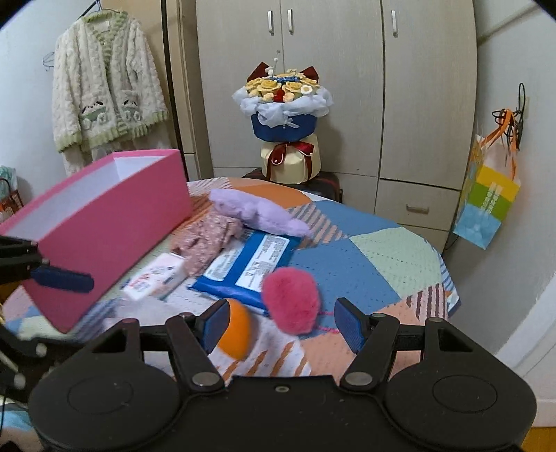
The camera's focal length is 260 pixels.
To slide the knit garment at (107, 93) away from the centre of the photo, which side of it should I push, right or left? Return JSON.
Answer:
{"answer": "right"}
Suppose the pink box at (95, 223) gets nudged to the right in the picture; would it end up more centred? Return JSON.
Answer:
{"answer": "yes"}
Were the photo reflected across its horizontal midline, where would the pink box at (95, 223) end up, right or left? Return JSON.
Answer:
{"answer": "left"}
